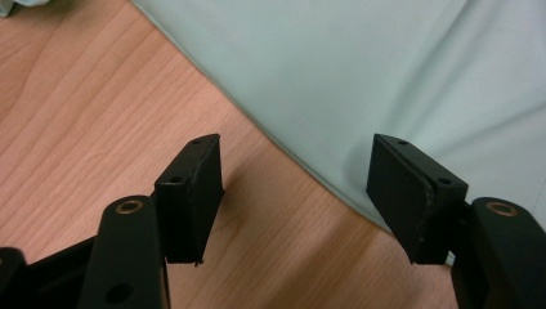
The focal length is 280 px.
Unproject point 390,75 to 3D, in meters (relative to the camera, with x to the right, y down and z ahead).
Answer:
(0.052, -0.035, 0.123)

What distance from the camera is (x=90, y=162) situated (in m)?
0.116

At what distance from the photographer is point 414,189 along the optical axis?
0.244ft

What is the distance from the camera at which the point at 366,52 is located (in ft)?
0.416

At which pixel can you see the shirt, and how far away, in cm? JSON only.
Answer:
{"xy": [359, 71], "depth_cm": 12.4}

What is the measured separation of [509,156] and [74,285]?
0.488ft

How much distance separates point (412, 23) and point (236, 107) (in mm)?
92

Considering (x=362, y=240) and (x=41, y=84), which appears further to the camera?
(x=41, y=84)

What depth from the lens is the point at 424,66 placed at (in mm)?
123

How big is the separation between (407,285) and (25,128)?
0.169 m

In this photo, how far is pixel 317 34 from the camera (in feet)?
0.428

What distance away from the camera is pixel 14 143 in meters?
0.120

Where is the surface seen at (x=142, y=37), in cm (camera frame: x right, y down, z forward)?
(-6.3, -5.6, 13.4)

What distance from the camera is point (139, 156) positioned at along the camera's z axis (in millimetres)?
116

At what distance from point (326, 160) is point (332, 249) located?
3.4 centimetres

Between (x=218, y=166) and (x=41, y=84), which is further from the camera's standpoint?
(x=41, y=84)

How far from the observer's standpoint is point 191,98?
0.404ft
